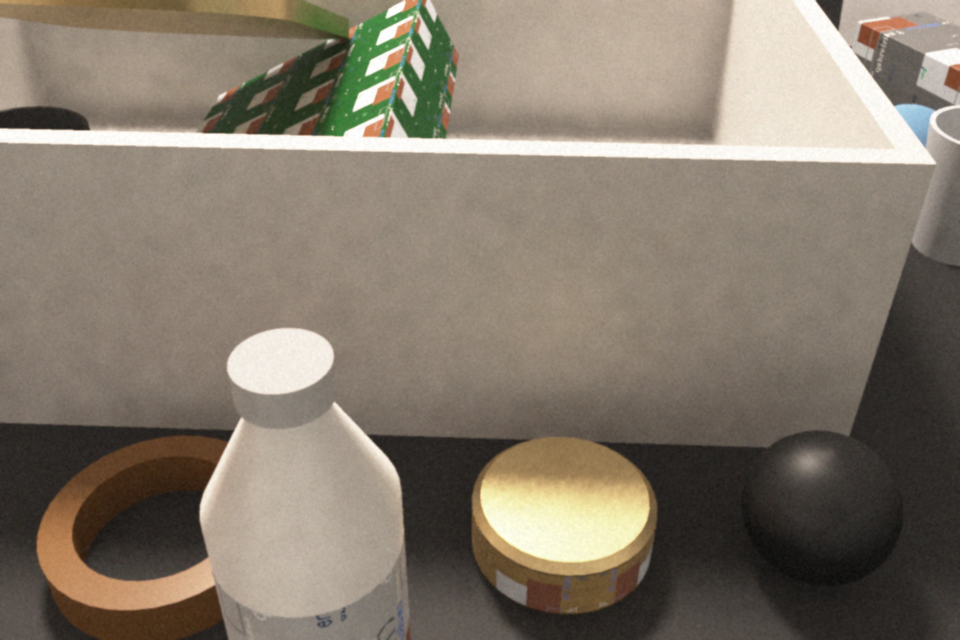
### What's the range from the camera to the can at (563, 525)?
16.6in

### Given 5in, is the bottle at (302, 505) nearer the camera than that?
No

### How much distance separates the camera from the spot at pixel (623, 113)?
32.1in

